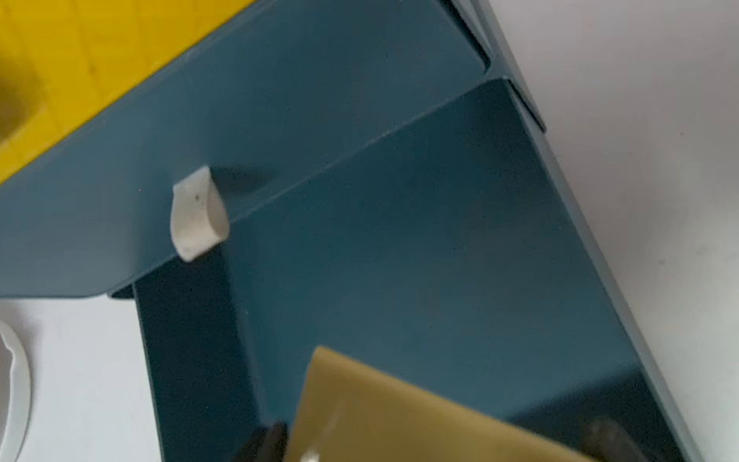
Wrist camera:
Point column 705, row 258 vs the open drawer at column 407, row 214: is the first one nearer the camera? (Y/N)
Y

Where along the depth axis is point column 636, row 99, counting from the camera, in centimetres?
approx. 20.9 centimetres

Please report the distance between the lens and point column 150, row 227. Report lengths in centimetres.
approx. 19.0 centimetres

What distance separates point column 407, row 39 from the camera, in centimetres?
approx. 13.0 centimetres

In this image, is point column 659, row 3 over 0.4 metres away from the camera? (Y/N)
N

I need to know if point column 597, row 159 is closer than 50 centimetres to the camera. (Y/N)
Y

